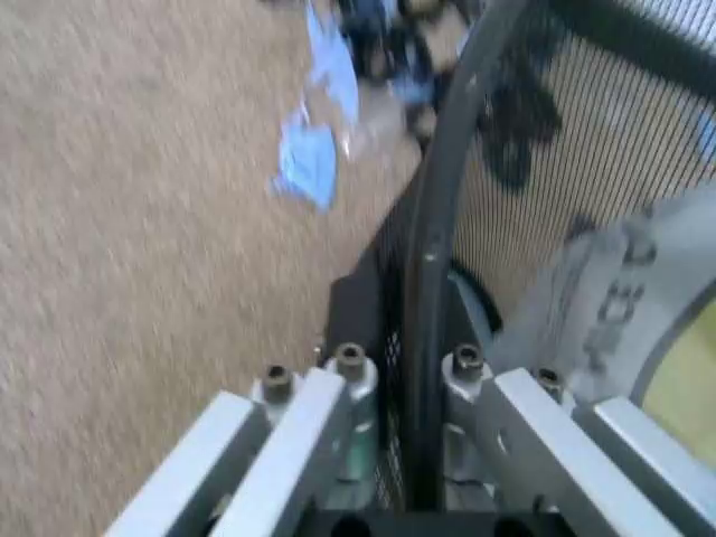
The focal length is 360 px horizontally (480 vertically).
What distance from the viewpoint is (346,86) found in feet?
1.127

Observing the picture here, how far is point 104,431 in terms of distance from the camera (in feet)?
0.916

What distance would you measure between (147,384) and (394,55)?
32.4 centimetres

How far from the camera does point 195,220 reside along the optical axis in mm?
313

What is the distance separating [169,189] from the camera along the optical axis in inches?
12.20

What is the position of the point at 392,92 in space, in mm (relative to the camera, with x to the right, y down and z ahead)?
(35, -137, 368)

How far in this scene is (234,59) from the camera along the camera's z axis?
0.338 meters

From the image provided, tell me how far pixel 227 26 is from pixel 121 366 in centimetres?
24.6

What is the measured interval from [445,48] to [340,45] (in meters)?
0.129

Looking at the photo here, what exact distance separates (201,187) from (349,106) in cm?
14.8

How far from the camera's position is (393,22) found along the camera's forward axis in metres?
0.374

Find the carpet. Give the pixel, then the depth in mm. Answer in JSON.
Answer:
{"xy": [134, 224], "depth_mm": 300}

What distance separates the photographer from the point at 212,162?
1.057ft

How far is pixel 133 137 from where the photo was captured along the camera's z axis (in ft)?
1.009

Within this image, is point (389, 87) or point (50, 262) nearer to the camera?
point (50, 262)

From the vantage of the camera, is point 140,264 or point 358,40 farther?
point 358,40

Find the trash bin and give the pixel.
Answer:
(431, 241)

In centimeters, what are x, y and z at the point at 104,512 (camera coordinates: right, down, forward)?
(-19.3, 13.8, 27.2)
